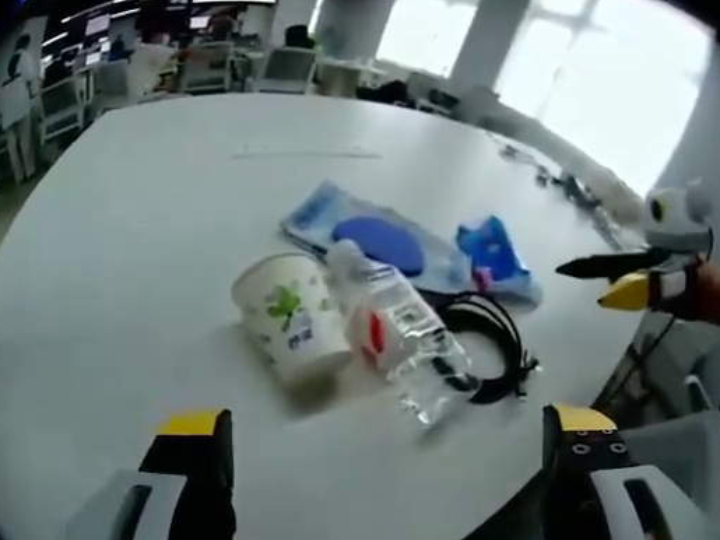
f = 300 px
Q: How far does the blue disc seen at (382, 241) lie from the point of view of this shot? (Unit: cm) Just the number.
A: 34
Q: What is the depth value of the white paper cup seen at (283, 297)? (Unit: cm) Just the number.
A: 19
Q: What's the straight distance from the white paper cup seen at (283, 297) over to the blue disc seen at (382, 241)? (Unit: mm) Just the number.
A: 178
